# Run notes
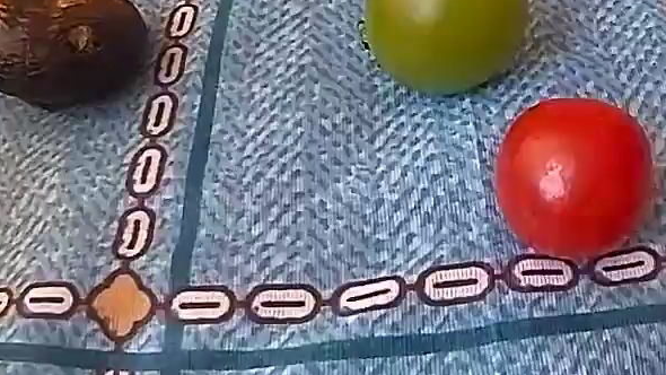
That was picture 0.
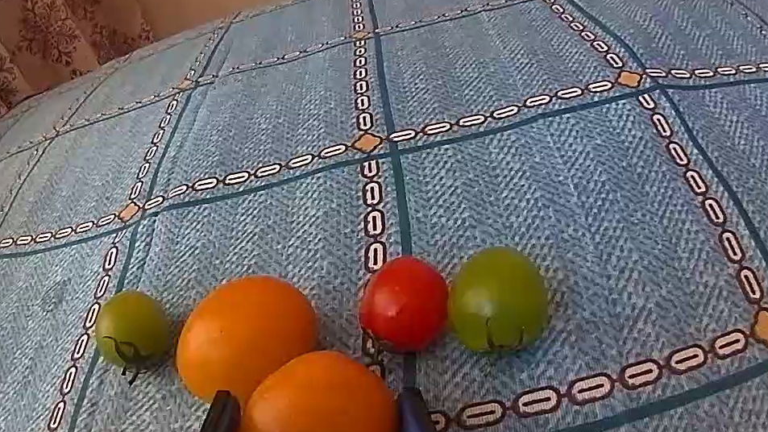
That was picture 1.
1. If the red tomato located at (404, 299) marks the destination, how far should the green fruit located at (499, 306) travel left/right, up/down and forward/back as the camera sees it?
Left 2.2 centimeters, then up 0.1 centimeters, then forward 1.4 centimeters.
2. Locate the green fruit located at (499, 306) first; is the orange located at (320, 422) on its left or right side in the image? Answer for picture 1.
Left.
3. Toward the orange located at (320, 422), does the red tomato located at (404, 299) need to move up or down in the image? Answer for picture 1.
Down.
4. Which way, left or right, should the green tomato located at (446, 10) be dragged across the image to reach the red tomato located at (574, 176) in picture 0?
Right.
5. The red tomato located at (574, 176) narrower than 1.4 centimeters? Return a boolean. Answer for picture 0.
False
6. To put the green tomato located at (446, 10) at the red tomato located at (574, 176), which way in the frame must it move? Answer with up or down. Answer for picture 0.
Down.
